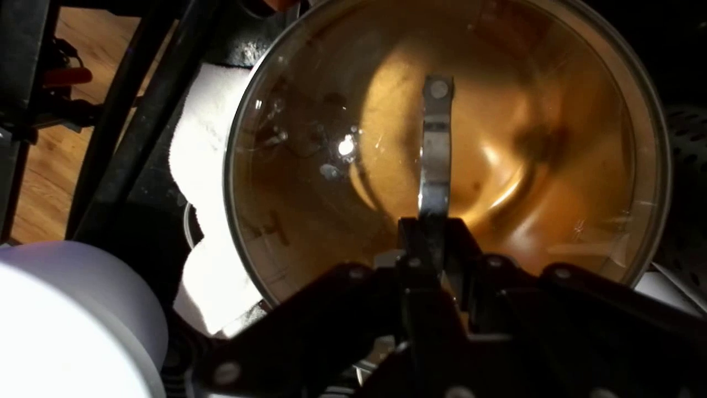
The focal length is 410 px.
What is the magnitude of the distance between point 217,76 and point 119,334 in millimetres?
216

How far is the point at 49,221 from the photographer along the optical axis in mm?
1415

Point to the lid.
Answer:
(309, 182)

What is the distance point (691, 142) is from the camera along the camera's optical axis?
24.0cm

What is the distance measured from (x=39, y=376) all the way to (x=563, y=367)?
15.50 inches

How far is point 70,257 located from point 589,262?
389 mm

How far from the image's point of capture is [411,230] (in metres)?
0.15

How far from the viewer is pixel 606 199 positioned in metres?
0.20

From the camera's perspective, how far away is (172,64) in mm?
368

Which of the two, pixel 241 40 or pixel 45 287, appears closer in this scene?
pixel 45 287

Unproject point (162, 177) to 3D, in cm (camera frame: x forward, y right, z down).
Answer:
(40.2, -19.3, -2.3)

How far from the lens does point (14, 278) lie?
0.960ft

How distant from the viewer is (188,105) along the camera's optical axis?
1.140 ft

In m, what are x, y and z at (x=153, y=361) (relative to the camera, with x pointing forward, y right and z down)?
(0.352, -0.176, 0.140)

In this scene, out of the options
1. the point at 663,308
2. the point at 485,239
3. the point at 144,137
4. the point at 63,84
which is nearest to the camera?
the point at 663,308

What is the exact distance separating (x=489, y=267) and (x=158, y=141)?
36.2 cm

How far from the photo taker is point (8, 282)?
0.966ft

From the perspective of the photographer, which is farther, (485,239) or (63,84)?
(63,84)
